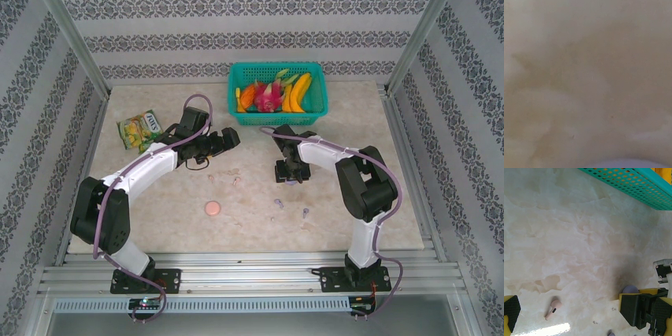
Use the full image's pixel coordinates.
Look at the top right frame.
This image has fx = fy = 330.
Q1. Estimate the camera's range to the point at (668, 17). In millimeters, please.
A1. 74 mm.

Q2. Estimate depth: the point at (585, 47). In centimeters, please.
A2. 7.8 cm.

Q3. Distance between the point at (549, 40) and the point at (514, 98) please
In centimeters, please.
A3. 1.7 cm.

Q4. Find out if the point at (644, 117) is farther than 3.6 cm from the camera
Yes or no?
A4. Yes.

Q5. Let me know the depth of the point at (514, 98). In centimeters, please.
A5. 8.3 cm.

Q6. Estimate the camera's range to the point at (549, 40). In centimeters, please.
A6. 7.8 cm.

